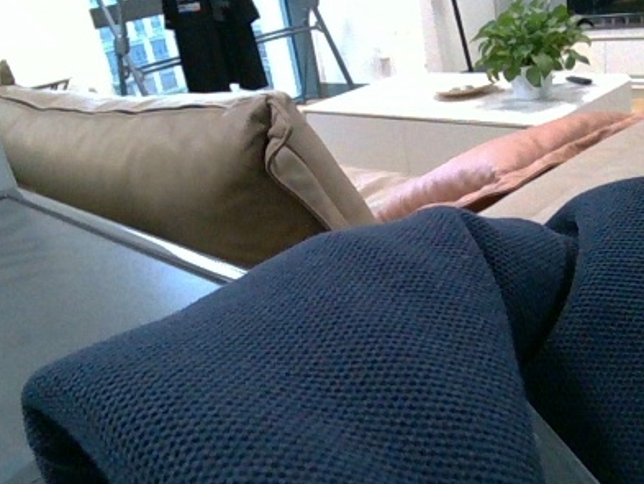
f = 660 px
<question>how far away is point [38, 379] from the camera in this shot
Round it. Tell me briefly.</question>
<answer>Point [38, 379] lies at roughly 7 centimeters from the camera.</answer>
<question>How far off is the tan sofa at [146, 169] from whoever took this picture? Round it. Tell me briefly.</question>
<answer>Along the camera's viewing axis, the tan sofa at [146, 169] is 77 centimeters out.</answer>
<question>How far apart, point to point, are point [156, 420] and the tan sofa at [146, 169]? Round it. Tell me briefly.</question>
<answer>Point [156, 420] and the tan sofa at [146, 169] sit about 74 centimeters from each other.</answer>
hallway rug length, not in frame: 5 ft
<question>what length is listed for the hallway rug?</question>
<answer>5 ft</answer>
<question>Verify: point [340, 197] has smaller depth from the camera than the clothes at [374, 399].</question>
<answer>Nope</answer>
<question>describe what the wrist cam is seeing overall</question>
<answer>A dark navy textured fabric fills the foreground, resting next to a smooth grey surface. Behind it are a tan sofa or cushion and a pink cushion, with a white table holding a potted plant. Dark clothing hangs on a metal rack near a bright window at the back.</answer>
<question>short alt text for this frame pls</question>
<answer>Navy fabric in front of a living room</answer>
